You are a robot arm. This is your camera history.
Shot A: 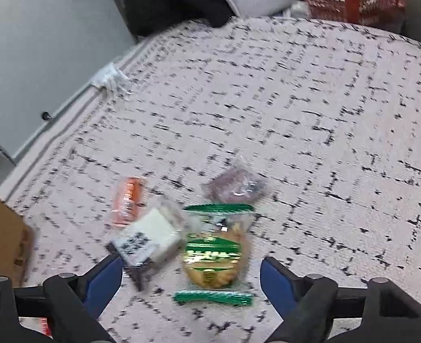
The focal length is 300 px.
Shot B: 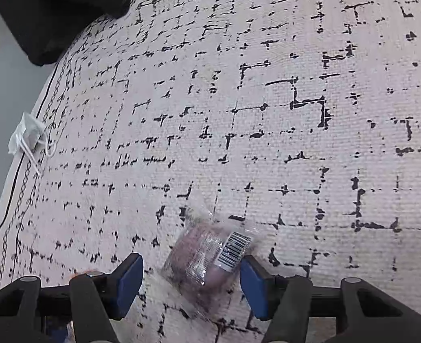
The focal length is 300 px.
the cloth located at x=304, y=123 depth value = 18.0 cm
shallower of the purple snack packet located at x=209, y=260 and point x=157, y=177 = the purple snack packet located at x=209, y=260
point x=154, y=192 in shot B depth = 22.2 cm
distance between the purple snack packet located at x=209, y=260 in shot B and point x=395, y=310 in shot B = 10.4 cm
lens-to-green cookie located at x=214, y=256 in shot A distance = 22.7 cm
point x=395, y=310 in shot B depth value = 6.6 cm
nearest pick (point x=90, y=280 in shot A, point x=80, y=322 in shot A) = point x=80, y=322 in shot A
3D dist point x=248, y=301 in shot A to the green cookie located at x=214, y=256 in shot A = 4.4 cm
